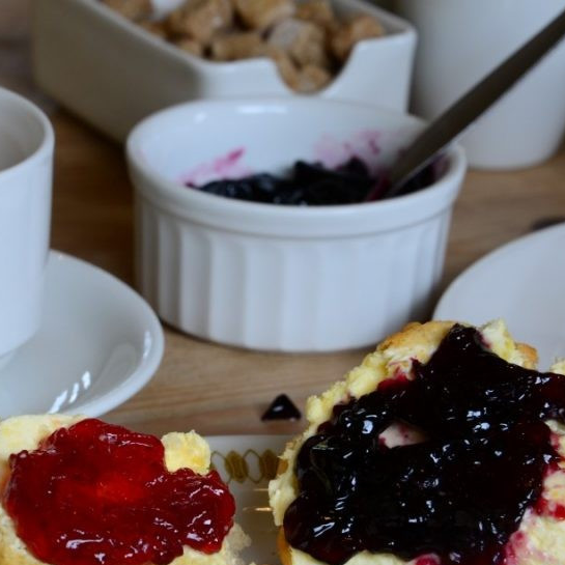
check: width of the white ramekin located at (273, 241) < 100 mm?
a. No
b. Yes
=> b. Yes
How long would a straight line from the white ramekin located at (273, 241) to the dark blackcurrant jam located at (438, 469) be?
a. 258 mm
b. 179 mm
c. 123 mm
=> c. 123 mm
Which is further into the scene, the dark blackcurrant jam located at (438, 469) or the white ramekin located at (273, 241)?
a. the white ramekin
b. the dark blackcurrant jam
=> a. the white ramekin
